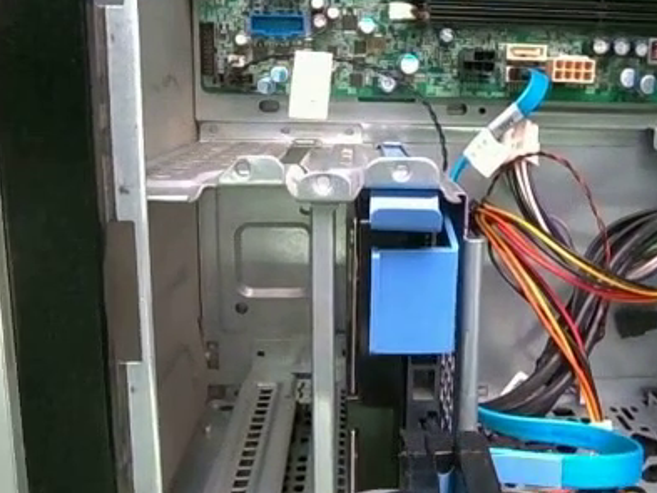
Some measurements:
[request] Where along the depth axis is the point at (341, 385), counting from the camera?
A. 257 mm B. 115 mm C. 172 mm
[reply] C
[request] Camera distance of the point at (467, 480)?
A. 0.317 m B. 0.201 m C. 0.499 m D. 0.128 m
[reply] D
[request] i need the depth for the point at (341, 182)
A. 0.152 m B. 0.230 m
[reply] A
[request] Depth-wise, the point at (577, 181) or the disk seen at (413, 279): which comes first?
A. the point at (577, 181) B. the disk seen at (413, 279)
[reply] B
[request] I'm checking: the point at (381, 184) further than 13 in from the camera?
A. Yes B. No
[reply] B
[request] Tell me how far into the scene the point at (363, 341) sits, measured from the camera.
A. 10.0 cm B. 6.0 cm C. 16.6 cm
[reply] C
